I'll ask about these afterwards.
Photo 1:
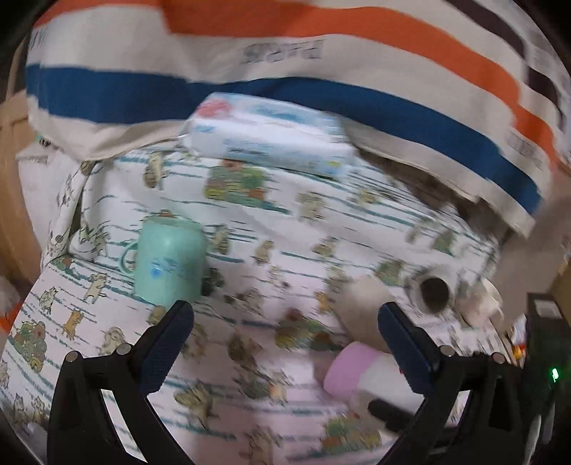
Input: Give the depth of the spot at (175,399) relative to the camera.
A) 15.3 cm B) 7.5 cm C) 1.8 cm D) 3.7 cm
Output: A) 15.3 cm
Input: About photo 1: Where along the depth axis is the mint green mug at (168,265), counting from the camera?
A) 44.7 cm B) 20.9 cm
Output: B) 20.9 cm
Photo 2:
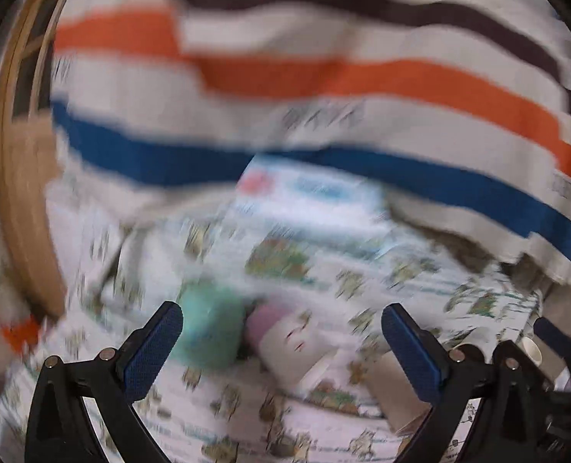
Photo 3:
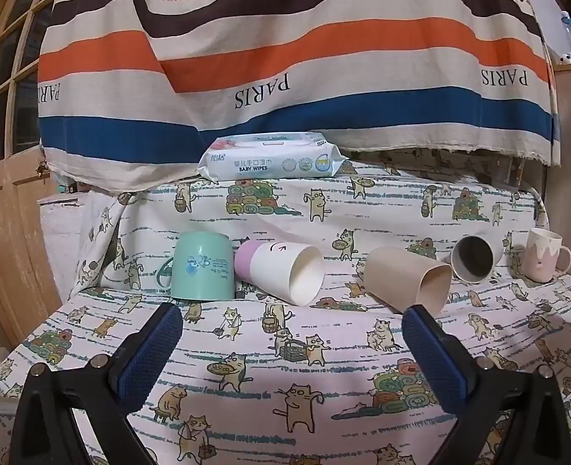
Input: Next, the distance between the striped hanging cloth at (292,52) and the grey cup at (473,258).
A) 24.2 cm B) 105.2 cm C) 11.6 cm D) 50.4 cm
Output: D) 50.4 cm
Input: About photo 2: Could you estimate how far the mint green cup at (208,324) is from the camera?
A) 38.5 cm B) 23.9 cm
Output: B) 23.9 cm
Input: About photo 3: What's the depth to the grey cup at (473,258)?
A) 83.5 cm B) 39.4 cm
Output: B) 39.4 cm
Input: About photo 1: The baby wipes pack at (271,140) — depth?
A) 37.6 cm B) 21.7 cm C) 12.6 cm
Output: B) 21.7 cm
